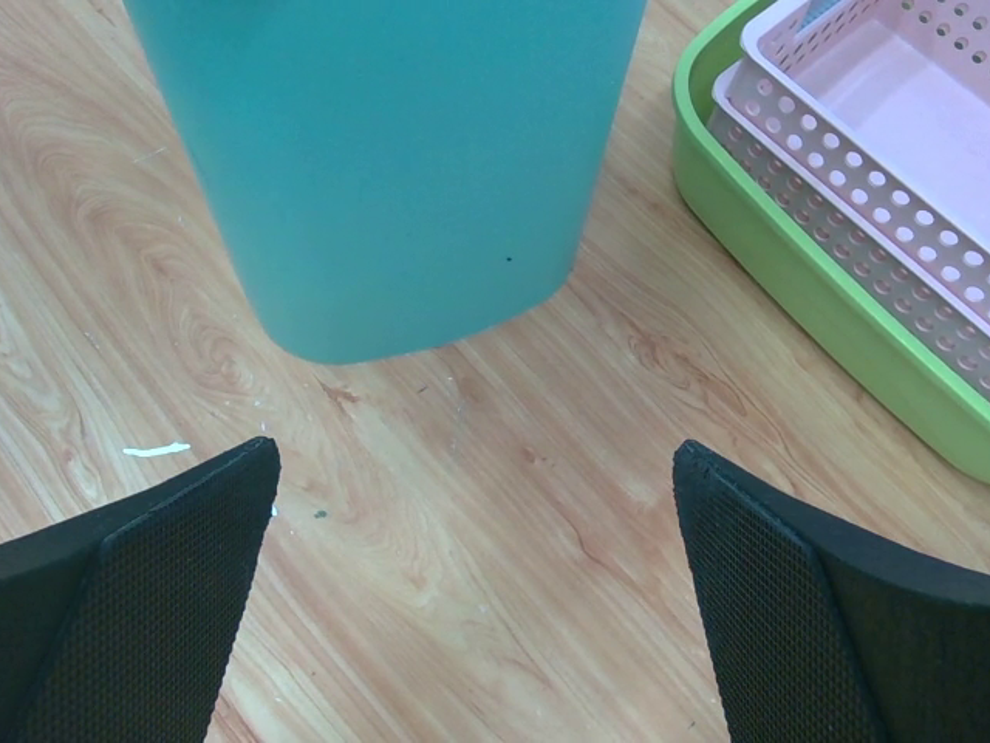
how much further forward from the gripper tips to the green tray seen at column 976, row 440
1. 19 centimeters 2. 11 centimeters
2. 11 centimeters
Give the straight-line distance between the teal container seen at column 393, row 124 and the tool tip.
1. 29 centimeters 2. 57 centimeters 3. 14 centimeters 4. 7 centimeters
3. 14 centimeters
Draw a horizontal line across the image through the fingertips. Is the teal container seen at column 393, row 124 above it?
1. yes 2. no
1. yes
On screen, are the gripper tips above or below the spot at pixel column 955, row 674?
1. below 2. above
2. above
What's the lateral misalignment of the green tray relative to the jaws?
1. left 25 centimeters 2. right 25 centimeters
2. right 25 centimeters
